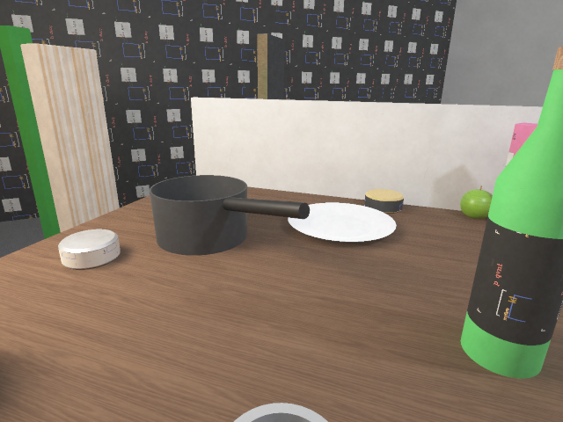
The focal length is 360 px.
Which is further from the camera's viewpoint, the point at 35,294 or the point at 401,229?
the point at 401,229

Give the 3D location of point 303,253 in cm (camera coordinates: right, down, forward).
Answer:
(3.6, 7.2, 60.5)

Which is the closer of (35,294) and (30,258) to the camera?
(35,294)

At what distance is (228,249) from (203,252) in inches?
1.69

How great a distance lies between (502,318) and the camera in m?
0.343

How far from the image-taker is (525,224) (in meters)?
0.311

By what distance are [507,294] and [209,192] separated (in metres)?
0.542

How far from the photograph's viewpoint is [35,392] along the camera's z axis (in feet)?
1.083

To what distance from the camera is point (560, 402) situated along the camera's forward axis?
1.077 feet

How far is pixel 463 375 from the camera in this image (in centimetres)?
35.6

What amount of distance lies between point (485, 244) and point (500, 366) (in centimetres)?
12.2

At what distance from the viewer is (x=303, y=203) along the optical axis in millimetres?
463

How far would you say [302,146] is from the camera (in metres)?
0.970

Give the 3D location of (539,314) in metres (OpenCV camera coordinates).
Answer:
(0.235, 0.094, 0.329)

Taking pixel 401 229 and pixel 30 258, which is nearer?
pixel 30 258

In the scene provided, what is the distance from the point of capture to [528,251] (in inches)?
12.40

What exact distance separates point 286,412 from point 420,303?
0.261 metres
